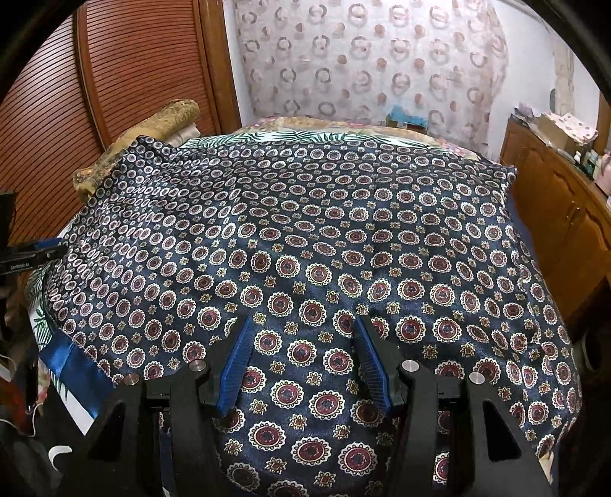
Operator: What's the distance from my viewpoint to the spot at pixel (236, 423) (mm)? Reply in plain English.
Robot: Roughly 85 millimeters.
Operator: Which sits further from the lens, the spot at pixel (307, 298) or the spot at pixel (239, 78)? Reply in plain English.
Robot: The farther one is the spot at pixel (239, 78).
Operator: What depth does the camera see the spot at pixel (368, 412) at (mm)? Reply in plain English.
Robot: Roughly 88 millimeters from the viewpoint.
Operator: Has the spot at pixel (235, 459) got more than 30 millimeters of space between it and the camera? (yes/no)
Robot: Yes.
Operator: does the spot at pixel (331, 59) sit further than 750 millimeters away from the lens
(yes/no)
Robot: Yes.
